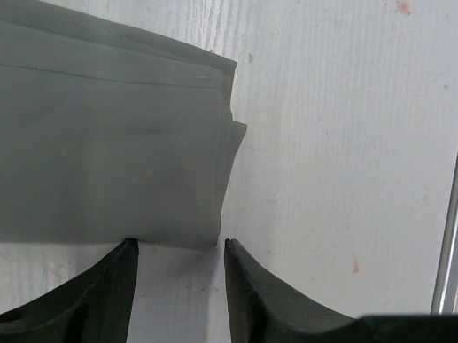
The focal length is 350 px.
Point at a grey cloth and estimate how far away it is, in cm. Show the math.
Position in the image: (68, 126)
Endpoints: (73, 242), (79, 13)
Apparent span = √((79 - 73)² + (242 - 13)²) = 229 px
Real span ≈ 9.1 cm
Distance from the camera = focal length × real span / apparent span = 350 × 9.1 / 229 = 13.9 cm
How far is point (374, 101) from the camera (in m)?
0.169
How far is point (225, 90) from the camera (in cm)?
15.0
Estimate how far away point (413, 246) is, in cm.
18.9
